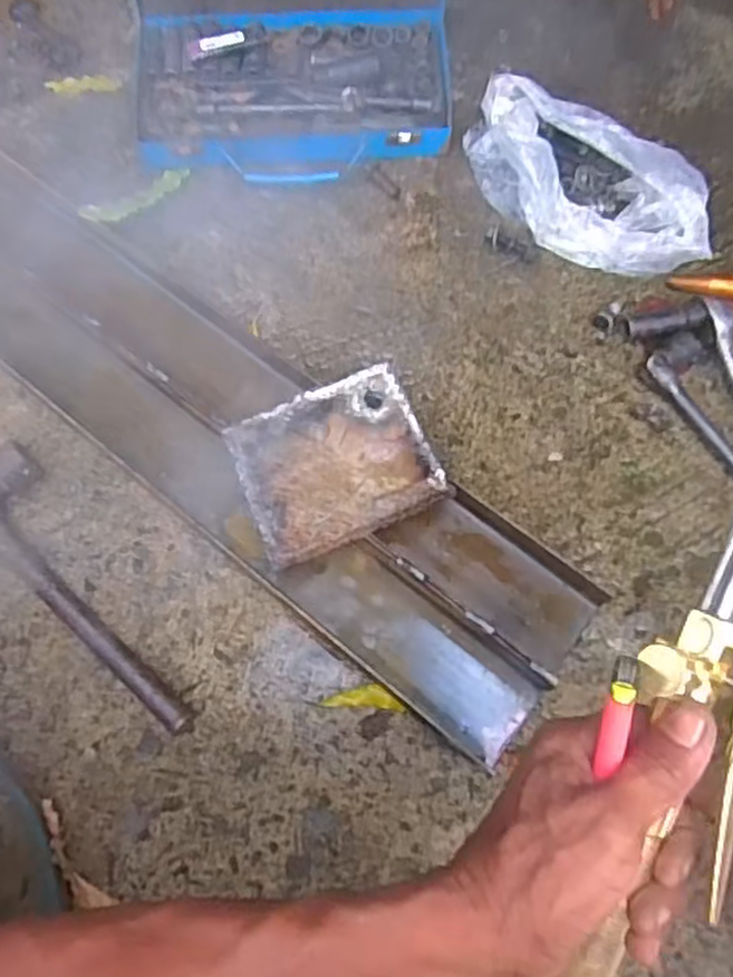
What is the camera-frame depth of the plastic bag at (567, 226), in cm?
69.9
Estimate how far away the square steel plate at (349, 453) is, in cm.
58.9
